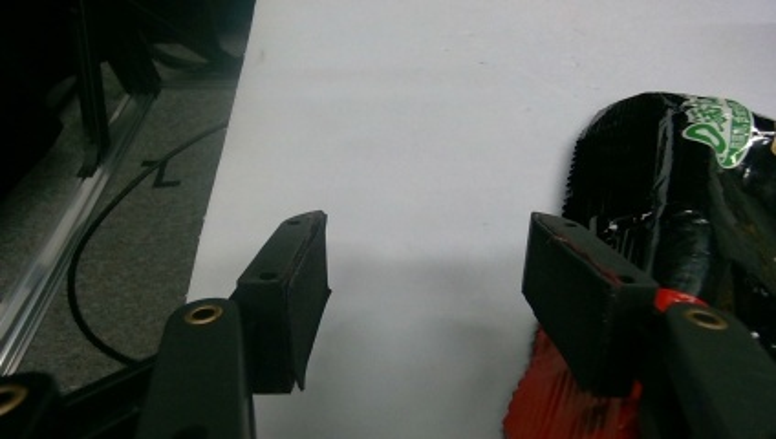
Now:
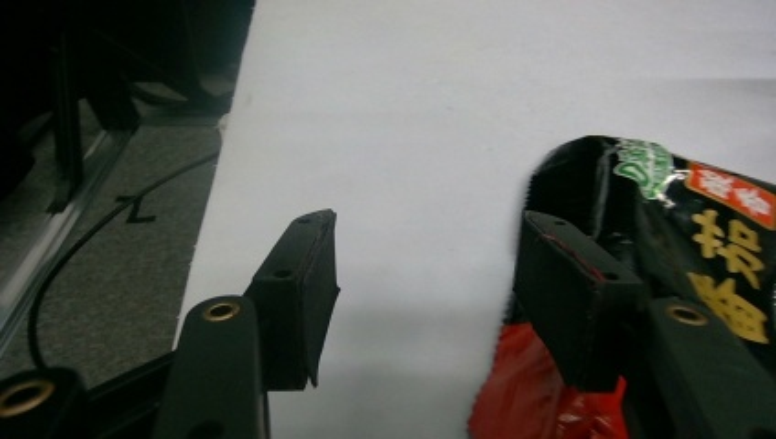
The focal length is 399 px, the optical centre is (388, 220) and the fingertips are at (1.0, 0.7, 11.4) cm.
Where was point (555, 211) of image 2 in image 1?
[605, 183]
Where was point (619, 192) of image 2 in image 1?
[688, 160]
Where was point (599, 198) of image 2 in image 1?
[662, 167]
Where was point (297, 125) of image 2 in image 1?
[313, 84]
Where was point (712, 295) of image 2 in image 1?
out of view
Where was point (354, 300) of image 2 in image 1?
[375, 280]
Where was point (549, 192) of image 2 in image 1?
[599, 160]
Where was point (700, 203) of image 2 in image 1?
out of view
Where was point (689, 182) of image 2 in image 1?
[773, 146]
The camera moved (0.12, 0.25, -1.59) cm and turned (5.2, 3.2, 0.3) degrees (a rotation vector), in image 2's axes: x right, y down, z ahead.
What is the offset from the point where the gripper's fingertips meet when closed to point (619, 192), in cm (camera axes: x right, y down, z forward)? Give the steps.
Same point in image 1: (688, 160)
Lens distortion: small
With the camera's turn undone = (688, 160) rotated by (-5.2, -3.2, -0.3) degrees = (652, 197)
Shift in x = 652 - 619 = 33 px
Pixels from centre = 652 - 388 = 264 px
Depth = (focal length * move right - pixels from centre * move ahead) / shift = (399 * 0.12 - 264 * (-1.59)) / 33 = (47.88 - (-419.76)) / 33 = 467.64 / 33 = 14.2 cm
Right of the camera = (x - centre x) * depth / focal length = (619 - 388) * 14.2 / 399 = 8.2 cm
Down from the camera = (y - centre y) * depth / focal length = (192 - 220) * 14.2 / 399 = -1.0 cm
Offset = (right, down, depth) - fingertips = (8.2, -1.0, 14.2) - (1.0, 0.7, 11.4) = (7.2, -1.7, 2.8) cm
Would closing now pinch that exact spot? no
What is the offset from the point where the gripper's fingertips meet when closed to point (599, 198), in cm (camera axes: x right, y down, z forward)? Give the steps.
Same point in image 1: (662, 167)
Lens distortion: small
With the camera's turn undone = (662, 167) rotated by (-5.2, -3.2, -0.3) degrees = (628, 203)
Shift in x = 628 - 599 = 29 px
Pixels from centre = 628 - 388 = 240 px
Depth = (focal length * move right - pixels from centre * move ahead) / shift = (399 * 0.12 - 240 * (-1.59)) / 29 = (47.88 - (-381.6)) / 29 = 429.48 / 29 = 14.8 cm
Right of the camera = (x - centre x) * depth / focal length = (599 - 388) * 14.8 / 399 = 7.8 cm
Down from the camera = (y - centre y) * depth / focal length = (198 - 220) * 14.8 / 399 = -0.8 cm
Offset = (right, down, depth) - fingertips = (7.8, -0.8, 14.8) - (1.0, 0.7, 11.4) = (6.8, -1.5, 3.4) cm
Would closing now pinch that exact spot? no
